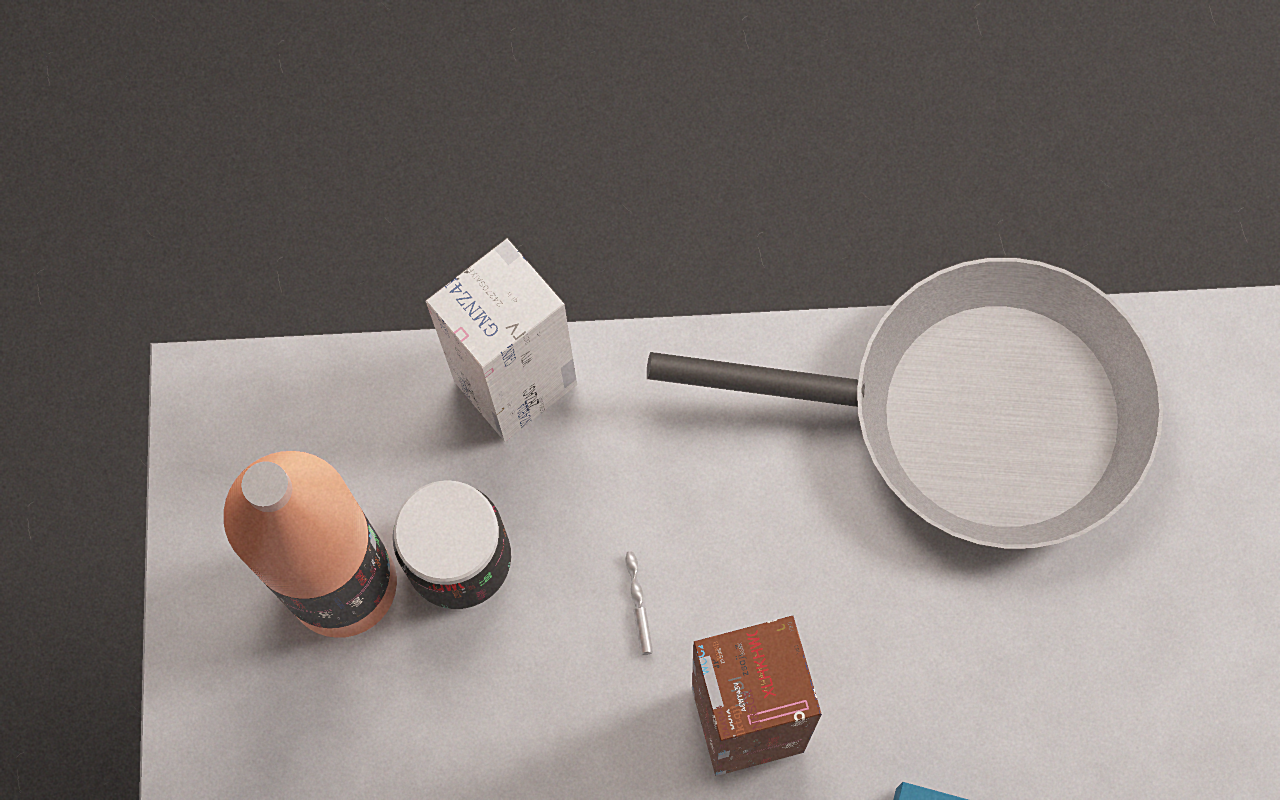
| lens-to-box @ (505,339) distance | 1.5m. |
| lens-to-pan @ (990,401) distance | 1.6m. |
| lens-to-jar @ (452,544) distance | 1.5m. |
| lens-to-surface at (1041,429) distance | 1.6m. |
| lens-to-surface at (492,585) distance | 1.6m. |
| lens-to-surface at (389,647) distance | 1.6m. |
